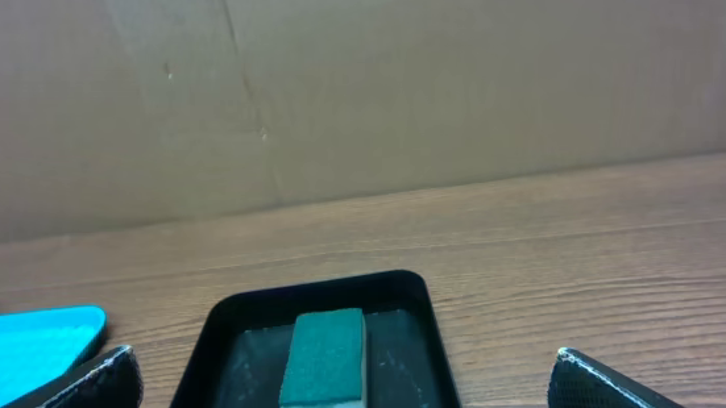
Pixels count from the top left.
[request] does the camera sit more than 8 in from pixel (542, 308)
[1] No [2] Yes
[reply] [2]
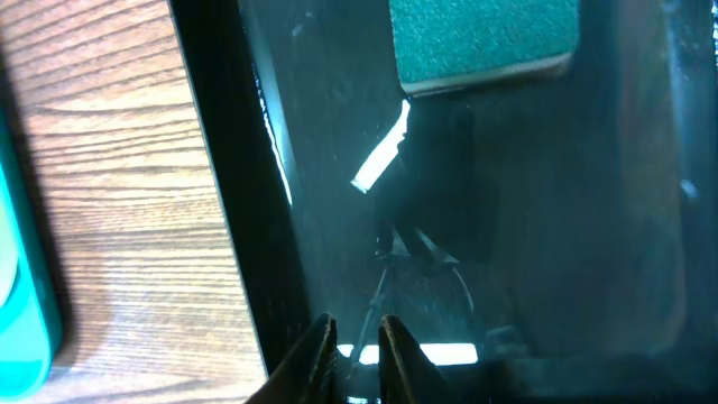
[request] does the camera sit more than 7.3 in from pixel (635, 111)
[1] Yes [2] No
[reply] [2]
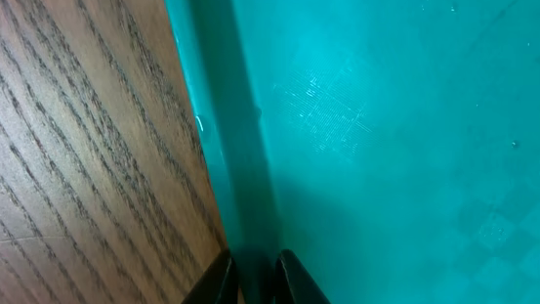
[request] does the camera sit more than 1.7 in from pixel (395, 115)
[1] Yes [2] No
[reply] [1]
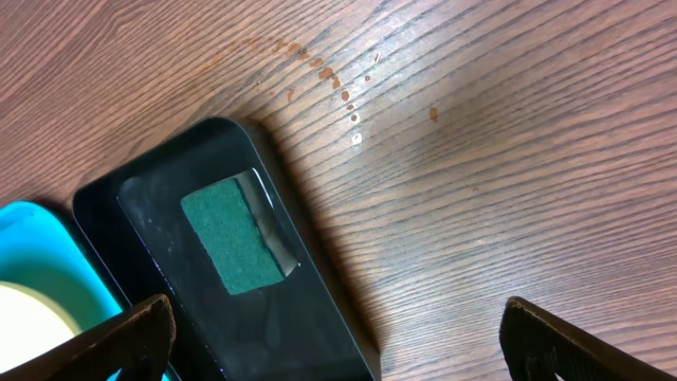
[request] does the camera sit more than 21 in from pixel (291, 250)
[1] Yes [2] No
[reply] [2]
